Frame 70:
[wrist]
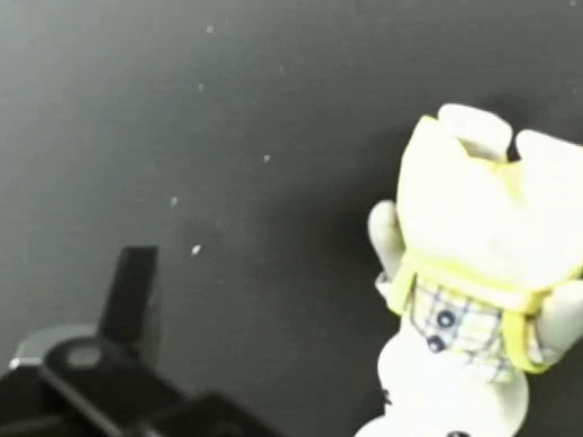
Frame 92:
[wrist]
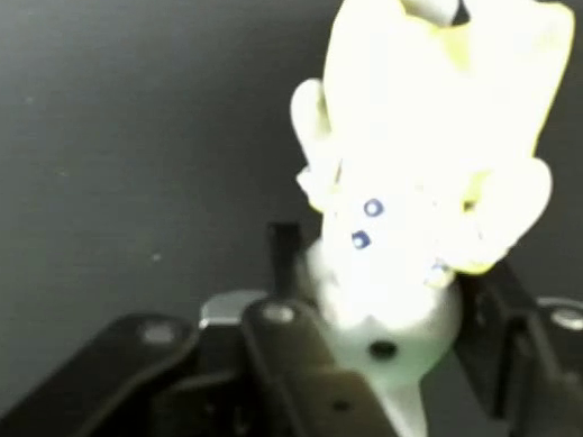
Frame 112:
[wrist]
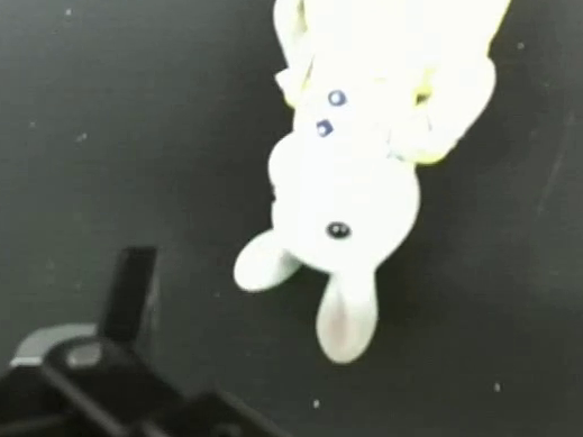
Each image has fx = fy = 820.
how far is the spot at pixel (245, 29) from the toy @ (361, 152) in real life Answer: 44 millimetres
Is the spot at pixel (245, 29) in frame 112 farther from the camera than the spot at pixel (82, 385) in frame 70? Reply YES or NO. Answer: YES
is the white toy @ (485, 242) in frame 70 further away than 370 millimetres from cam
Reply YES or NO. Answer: NO
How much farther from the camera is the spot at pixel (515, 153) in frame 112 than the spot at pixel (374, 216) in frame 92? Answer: 44 millimetres
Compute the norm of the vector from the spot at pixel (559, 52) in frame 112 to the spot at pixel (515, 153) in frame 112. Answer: 24 millimetres
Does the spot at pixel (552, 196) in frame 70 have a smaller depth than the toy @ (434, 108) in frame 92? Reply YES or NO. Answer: NO
